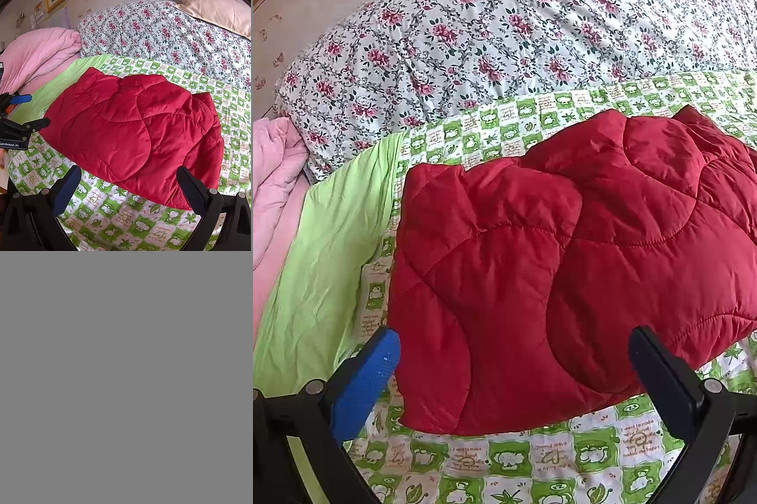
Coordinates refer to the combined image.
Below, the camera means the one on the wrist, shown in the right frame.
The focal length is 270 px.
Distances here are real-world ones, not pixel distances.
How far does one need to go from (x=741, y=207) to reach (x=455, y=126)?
0.511 meters

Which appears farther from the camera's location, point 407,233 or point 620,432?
point 407,233

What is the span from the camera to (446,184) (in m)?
0.295

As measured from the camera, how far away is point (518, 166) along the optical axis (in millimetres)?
310

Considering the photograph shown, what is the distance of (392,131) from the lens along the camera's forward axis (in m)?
0.542

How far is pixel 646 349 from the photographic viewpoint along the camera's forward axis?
90 mm

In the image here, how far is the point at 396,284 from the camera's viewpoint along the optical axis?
0.819ft

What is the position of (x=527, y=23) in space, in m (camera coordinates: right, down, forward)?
(0.038, -0.441, 0.386)

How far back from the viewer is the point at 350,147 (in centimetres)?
54.0

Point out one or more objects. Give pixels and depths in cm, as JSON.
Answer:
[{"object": "green-and-white checked bedspread", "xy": [527, 468], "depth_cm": 18.9}]

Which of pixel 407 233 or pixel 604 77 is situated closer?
pixel 407 233

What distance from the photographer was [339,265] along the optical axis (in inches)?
17.31

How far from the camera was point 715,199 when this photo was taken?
196 millimetres

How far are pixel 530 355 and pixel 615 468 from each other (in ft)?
0.462

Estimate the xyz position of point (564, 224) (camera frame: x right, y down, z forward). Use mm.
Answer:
(51, -24, 232)

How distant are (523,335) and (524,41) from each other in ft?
1.727

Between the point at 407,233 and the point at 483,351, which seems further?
the point at 407,233

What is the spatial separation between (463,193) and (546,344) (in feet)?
0.591
